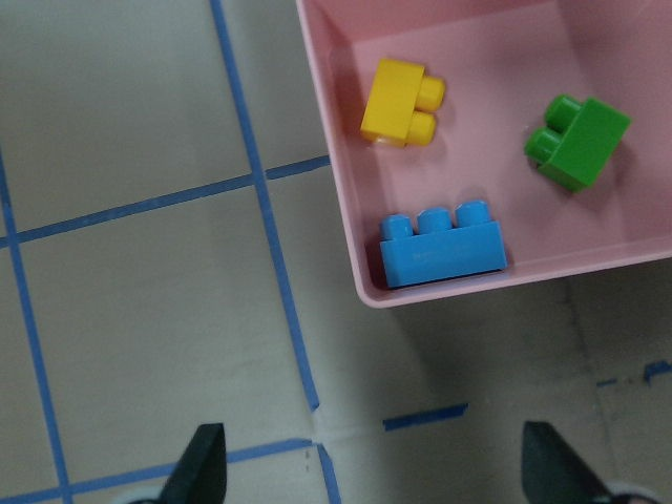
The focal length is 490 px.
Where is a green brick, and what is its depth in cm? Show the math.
Location: (574, 146)
Edges: (545, 120), (607, 159)
Apparent size = sqrt((607 - 545)^2 + (159 - 120)^2) = 73 px
True size: about 5.7 cm
Distance from the camera = focal length * true size / apparent size = 490 * 5.7 / 73 = 38.3 cm
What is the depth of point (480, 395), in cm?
41.3
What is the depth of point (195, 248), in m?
0.44
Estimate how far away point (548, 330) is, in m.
0.41
